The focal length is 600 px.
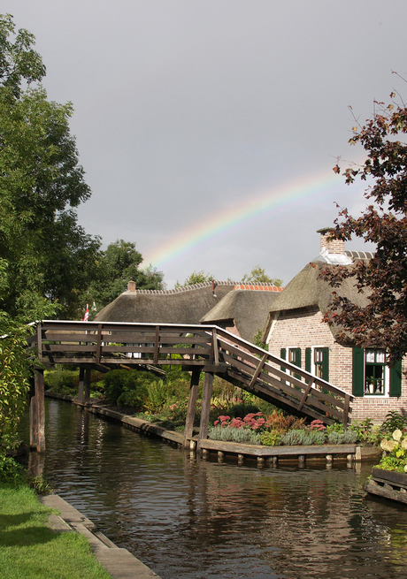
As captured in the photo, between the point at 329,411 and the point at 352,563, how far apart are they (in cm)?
998

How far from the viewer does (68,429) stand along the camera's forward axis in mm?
22094

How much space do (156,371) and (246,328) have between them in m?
5.30

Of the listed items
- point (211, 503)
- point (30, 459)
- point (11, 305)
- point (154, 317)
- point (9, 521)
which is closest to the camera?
point (9, 521)

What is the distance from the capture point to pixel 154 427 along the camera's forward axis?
20875 mm

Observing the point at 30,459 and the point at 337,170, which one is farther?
the point at 30,459

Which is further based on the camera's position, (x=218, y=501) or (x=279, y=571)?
(x=218, y=501)

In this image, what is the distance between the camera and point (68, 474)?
13.9 m

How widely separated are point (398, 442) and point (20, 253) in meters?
11.4

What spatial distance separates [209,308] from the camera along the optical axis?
142ft

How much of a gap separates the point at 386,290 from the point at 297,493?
457 centimetres

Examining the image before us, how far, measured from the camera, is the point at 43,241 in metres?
26.5

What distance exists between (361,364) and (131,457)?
27.0 ft

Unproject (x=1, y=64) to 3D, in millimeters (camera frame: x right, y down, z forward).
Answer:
(-8062, -8962, 23969)

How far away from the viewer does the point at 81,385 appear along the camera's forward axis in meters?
31.5

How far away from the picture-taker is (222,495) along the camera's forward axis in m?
12.0

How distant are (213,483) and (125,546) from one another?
483 cm

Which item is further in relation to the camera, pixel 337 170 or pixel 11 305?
pixel 11 305

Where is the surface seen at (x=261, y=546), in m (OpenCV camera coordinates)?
(0.84, 3.72, 8.68)

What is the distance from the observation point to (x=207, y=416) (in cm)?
1764

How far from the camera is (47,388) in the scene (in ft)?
136

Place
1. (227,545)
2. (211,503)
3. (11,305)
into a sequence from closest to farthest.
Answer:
(227,545), (211,503), (11,305)

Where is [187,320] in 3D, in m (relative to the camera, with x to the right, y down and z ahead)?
(-1.13, 2.14, 41.53)
